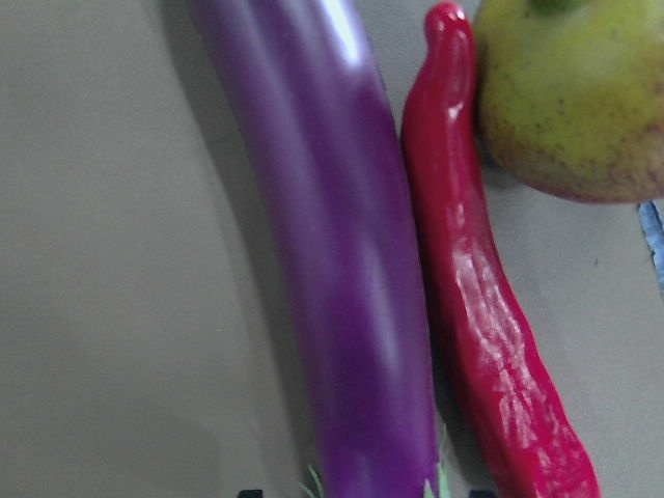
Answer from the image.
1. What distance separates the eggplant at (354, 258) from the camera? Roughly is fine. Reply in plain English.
In this image, the depth of the eggplant at (354, 258) is roughly 13 cm.
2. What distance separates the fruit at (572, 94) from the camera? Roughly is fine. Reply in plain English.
In this image, the depth of the fruit at (572, 94) is roughly 12 cm.
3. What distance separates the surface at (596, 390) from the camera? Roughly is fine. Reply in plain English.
In this image, the depth of the surface at (596, 390) is roughly 18 cm.
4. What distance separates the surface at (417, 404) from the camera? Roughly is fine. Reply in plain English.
In this image, the depth of the surface at (417, 404) is roughly 14 cm.
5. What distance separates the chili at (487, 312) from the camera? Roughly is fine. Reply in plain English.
In this image, the depth of the chili at (487, 312) is roughly 15 cm.
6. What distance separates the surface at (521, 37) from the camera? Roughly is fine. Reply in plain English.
In this image, the depth of the surface at (521, 37) is roughly 13 cm.
